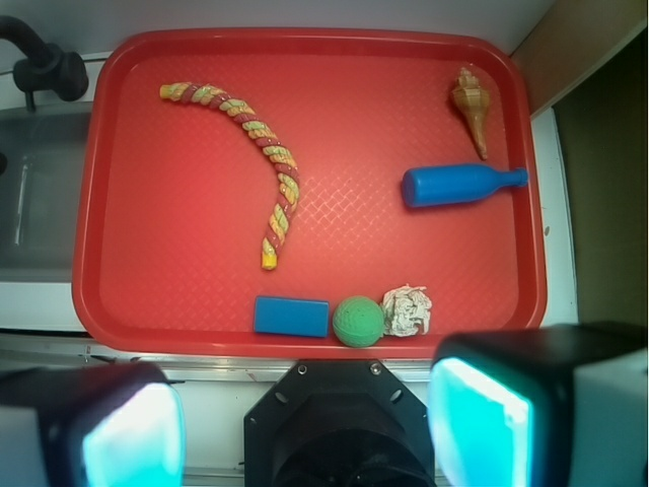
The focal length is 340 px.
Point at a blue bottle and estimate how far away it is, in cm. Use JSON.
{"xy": [451, 187], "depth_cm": 28.3}
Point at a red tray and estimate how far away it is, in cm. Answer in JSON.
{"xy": [305, 42], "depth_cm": 31.1}
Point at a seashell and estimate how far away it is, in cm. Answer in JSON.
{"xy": [474, 107], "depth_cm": 29.8}
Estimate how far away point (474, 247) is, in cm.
30.5
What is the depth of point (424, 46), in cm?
31.2
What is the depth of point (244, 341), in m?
0.276
